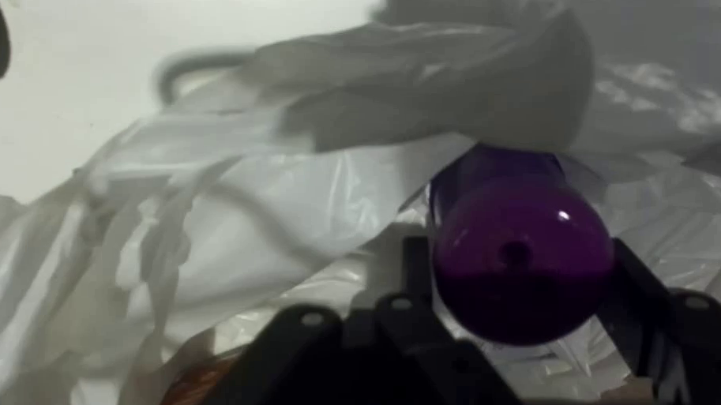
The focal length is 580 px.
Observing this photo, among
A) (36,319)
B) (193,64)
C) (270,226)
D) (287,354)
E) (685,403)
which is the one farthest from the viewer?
(193,64)

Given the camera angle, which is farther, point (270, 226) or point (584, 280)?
point (270, 226)

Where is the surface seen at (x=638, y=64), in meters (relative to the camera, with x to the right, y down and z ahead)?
(0.060, -0.030, 0.119)

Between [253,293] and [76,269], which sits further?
[253,293]

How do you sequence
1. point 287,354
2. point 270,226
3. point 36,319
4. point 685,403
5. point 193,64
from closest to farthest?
point 685,403 → point 287,354 → point 36,319 → point 270,226 → point 193,64

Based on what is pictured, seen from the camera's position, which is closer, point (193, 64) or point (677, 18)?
point (677, 18)

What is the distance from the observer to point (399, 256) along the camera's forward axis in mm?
197

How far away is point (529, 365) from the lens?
0.21m

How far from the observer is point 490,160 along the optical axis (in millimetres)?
152

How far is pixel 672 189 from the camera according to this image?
0.18 m

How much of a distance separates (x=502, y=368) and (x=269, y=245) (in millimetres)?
102

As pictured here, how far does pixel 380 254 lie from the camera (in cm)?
19.8

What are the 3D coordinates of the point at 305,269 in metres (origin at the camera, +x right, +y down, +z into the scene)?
(-0.015, 0.018, 0.159)

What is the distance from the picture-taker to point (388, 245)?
0.643 feet

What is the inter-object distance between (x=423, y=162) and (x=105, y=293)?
90mm

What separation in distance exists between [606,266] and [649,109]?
4.1cm

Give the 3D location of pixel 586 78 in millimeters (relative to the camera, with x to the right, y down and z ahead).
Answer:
(48, -27, 121)

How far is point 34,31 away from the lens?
7.33 inches

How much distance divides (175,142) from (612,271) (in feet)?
0.37

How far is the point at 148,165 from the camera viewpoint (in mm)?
136

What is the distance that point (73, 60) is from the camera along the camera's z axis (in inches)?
7.44

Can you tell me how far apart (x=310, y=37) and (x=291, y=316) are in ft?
0.31

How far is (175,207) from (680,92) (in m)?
0.13
